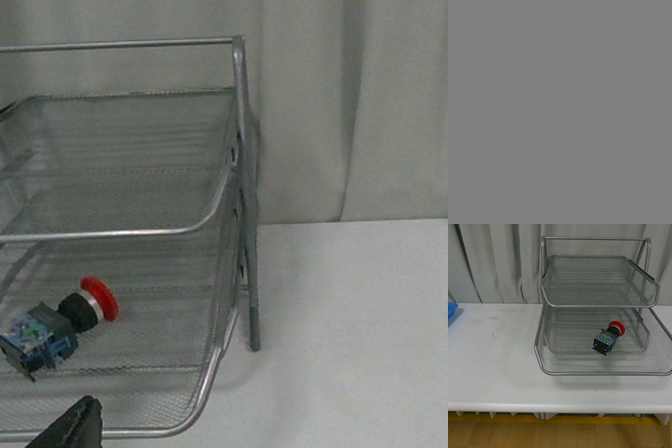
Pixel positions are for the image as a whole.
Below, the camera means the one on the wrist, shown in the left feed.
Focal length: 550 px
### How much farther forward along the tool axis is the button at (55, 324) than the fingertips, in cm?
22.9 centimetres.

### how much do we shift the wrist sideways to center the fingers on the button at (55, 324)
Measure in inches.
5.8 inches left.

